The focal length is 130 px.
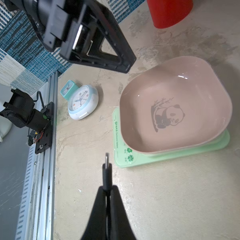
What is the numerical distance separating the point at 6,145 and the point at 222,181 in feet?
2.541

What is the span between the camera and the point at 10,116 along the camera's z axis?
14.55 inches

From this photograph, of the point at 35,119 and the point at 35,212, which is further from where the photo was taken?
the point at 35,119

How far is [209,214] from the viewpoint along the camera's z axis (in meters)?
0.188

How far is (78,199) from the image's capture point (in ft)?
0.952

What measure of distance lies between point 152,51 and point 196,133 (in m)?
0.249

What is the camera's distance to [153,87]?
0.297 m

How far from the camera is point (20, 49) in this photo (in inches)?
22.33

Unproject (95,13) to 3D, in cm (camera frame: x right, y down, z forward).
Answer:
(-2.7, -10.8, 14.4)

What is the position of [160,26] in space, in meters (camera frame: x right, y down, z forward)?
(0.116, -0.253, 0.398)

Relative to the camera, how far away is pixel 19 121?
15.53 inches

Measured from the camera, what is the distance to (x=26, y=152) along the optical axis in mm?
479

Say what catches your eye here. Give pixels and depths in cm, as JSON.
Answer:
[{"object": "slim black charging plug", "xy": [107, 172], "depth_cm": 9.0}]

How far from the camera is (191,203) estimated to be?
0.201 meters

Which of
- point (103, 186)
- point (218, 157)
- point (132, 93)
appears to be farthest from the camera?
point (132, 93)

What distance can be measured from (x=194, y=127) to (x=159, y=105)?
2.90 inches

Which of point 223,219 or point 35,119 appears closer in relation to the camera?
point 223,219

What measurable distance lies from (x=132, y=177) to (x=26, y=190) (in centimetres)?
34.6
